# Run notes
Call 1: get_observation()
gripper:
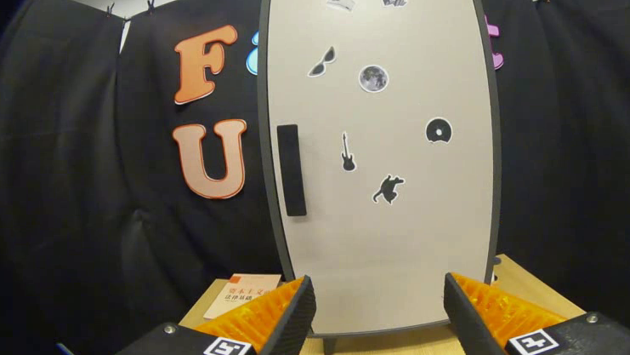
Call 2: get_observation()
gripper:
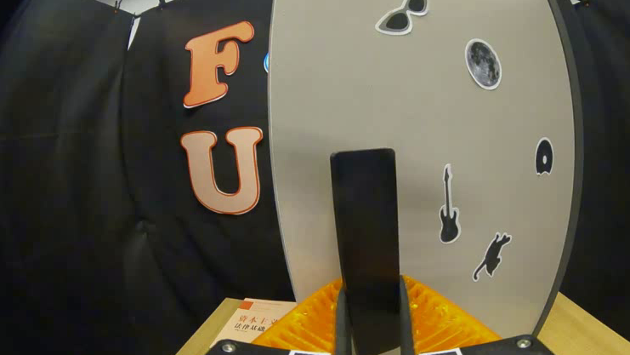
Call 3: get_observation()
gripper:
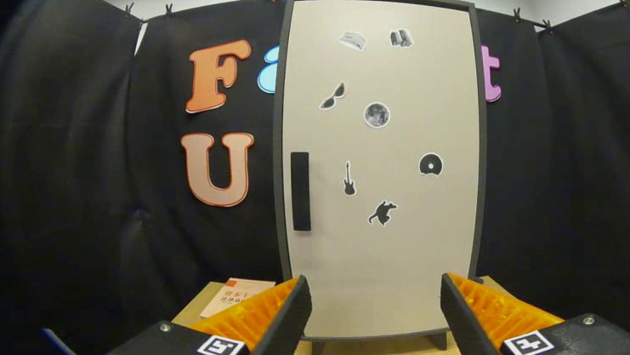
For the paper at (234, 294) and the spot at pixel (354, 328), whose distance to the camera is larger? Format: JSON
{"result": "paper at (234, 294)"}
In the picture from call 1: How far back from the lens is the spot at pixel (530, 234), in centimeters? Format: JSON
{"result_cm": 94.3}
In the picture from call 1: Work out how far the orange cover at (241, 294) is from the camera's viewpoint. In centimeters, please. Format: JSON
{"result_cm": 66.5}
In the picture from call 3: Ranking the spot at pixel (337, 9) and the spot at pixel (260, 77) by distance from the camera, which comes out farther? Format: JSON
{"result": "spot at pixel (260, 77)"}
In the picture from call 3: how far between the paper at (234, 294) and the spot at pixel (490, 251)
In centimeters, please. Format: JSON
{"result_cm": 106.9}
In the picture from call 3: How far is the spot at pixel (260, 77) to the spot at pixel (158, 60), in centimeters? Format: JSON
{"result_cm": 55.1}
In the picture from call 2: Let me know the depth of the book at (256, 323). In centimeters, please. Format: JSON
{"result_cm": 57.6}
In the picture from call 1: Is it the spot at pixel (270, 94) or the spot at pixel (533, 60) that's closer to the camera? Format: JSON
{"result": "spot at pixel (270, 94)"}
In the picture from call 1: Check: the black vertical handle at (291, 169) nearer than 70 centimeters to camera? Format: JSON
{"result": true}
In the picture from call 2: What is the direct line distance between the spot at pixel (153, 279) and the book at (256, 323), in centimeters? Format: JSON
{"result_cm": 58.5}
